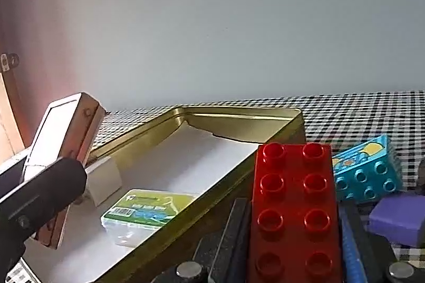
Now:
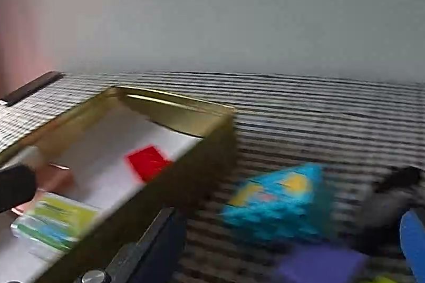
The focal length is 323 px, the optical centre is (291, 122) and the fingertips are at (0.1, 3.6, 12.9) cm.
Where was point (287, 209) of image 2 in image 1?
[371, 168]
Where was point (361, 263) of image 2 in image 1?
out of view
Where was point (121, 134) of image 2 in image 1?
[189, 146]
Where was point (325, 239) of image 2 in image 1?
[400, 192]
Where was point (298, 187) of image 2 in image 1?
[375, 150]
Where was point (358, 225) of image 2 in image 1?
[421, 182]
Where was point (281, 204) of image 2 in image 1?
[365, 164]
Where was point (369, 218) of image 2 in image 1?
out of view
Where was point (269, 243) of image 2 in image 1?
[357, 200]
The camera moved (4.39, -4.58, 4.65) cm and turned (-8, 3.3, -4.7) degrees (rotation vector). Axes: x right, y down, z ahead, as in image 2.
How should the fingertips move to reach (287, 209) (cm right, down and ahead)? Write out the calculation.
In image 1: (371, 168)
Lens distortion: small
Corrected for the turn = (371, 168) rotated by (8, -3.3, 4.7) degrees = (349, 128)
Shift in y = 128 − 209 = -81 px
Pixels from centre = 128 − 122 = 6 px
Depth = (focal length × move down − pixels from centre × move ahead) / shift = (323 × (-4.58) − 6 × 4.65) / (-81) = (-1479.34 − 27.9) / (-81) = -1507.24 / (-81) = 18.6 cm
Right of the camera = (x − centre x) × depth / focal length = (287 − 291) × 18.6 / 323 = -0.2 cm
Down from the camera = (y − centre y) × depth / focal length = (209 − 122) × 18.6 / 323 = 5.0 cm
Offset = (right, down, depth) − fingertips = (-0.2, 5.0, 18.6) − (0.1, 3.6, 12.9) = (-0.3, 1.4, 5.7) cm
Between the fingers? no
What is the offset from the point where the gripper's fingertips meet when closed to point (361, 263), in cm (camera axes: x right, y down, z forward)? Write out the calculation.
In image 1: out of view, so can't triangulate
Depth by eye ≈ 16.8 cm
Right of the camera ≈ 4.0 cm
Down from the camera ≈ 8.0 cm
Offset = (right, down, depth) − fingertips = (4.0, 8.0, 16.8) − (0.1, 3.6, 12.9) = (3.9, 4.4, 3.9) cm
Between the fingers? no
